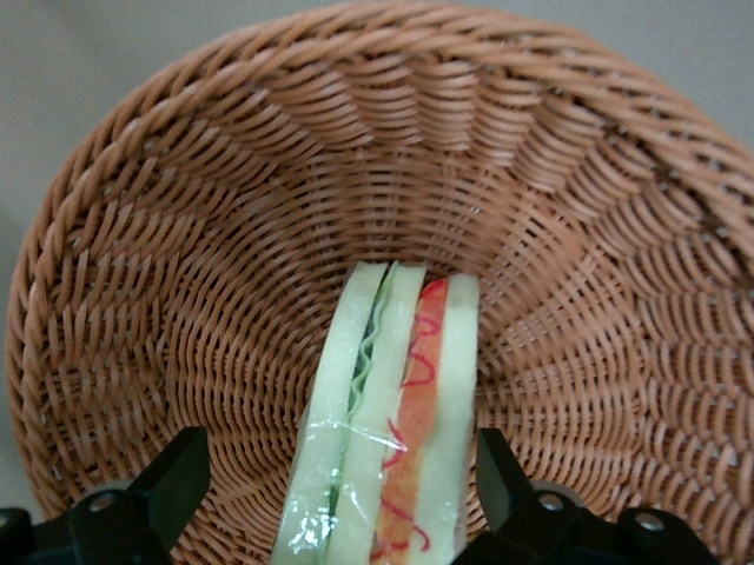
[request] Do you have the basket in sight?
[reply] yes
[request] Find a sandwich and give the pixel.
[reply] (382, 412)
